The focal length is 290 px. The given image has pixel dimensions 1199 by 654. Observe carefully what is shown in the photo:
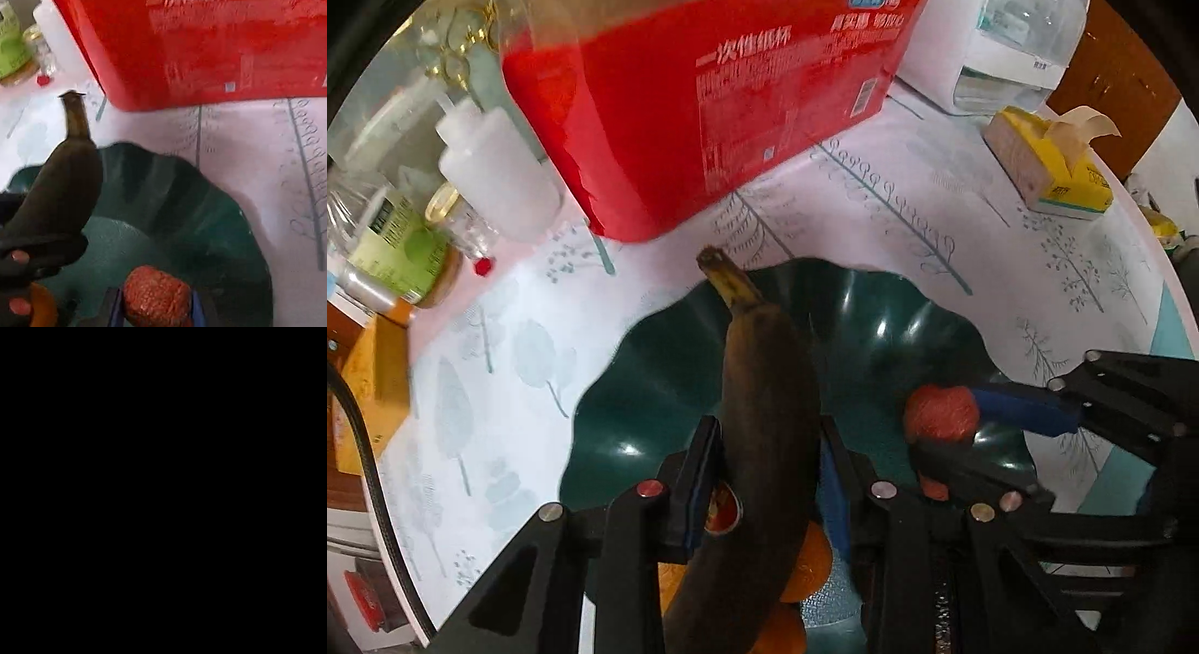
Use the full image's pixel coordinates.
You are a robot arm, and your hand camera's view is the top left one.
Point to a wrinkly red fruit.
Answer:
(156, 302)

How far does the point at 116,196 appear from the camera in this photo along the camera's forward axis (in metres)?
0.202

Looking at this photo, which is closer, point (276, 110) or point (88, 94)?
point (276, 110)

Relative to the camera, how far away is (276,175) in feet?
0.667

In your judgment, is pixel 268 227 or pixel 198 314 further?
pixel 268 227

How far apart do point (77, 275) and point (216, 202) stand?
102 millimetres

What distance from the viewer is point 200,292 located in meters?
0.107

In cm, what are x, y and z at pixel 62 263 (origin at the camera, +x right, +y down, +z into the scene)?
(-4.6, 4.4, 11.8)

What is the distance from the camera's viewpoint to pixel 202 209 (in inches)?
6.88

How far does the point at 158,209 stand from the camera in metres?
0.189

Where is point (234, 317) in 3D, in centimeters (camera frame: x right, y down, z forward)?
(3.8, 7.8, 13.2)

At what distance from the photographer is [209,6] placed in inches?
6.73

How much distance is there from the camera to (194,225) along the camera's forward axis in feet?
0.571

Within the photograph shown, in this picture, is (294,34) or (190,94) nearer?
(294,34)

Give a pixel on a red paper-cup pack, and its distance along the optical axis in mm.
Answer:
[240,31], 188 mm

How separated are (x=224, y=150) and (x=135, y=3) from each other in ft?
0.421

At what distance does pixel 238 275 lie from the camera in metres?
0.144

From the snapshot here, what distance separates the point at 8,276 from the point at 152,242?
0.108m

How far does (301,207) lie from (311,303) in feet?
0.219
